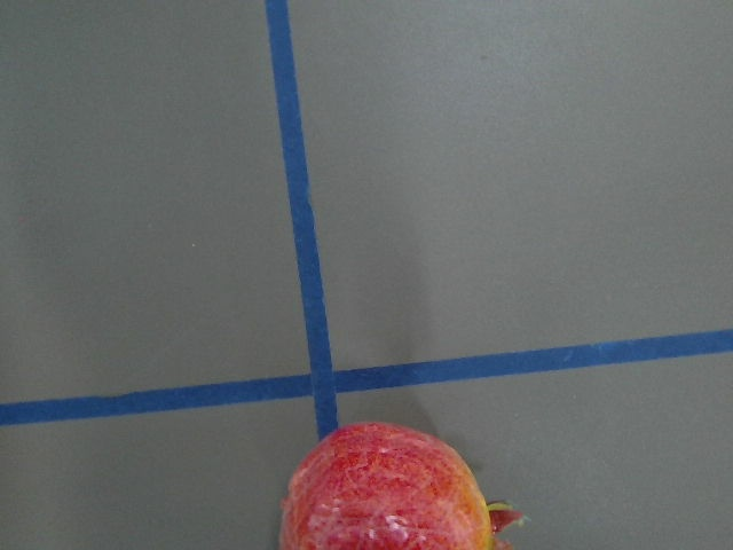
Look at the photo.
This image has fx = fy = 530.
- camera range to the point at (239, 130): 24.1 cm
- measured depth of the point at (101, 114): 24.3 cm
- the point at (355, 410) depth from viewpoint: 23.7 cm
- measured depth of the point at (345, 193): 23.9 cm
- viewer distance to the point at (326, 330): 23.8 cm
